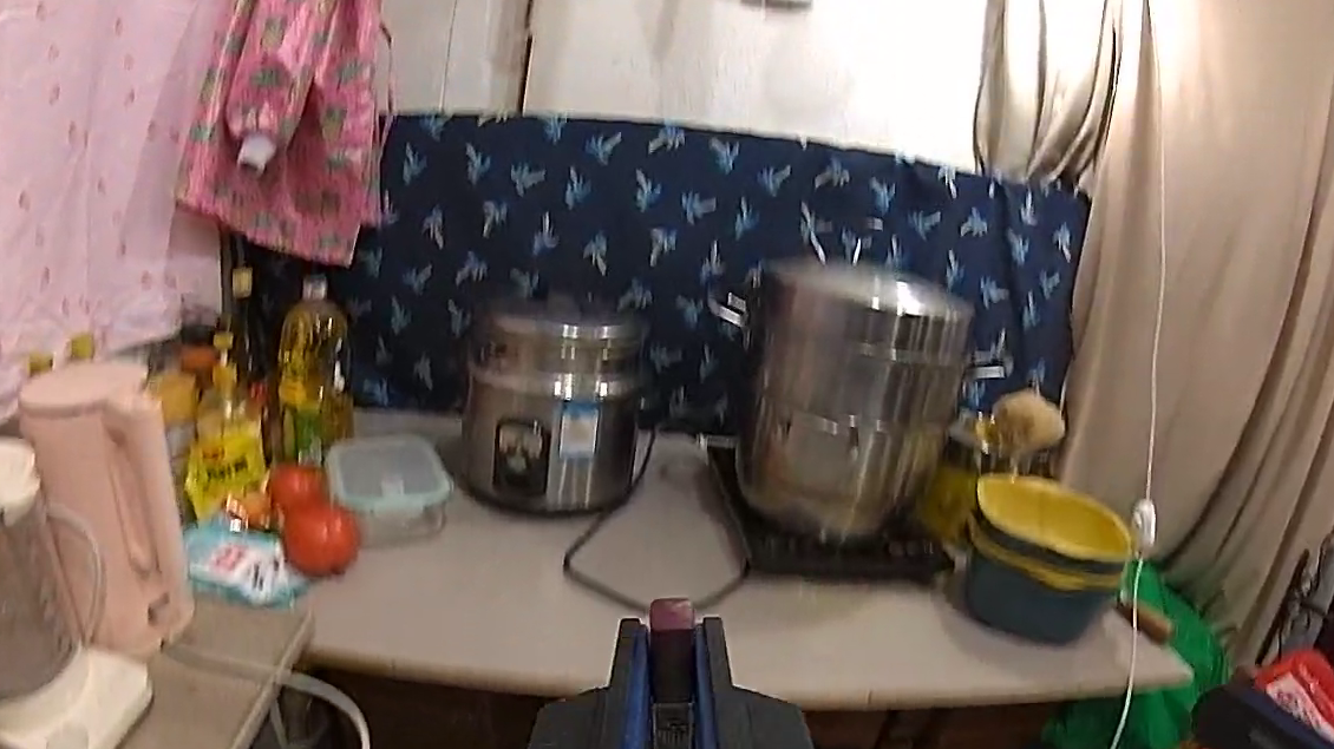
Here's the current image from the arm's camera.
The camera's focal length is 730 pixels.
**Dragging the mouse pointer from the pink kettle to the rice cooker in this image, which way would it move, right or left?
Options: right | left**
right

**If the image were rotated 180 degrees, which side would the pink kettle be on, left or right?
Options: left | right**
right

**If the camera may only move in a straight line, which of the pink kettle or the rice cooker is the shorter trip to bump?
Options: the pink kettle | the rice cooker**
the pink kettle

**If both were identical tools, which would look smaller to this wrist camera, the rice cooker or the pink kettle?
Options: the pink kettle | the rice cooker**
the rice cooker

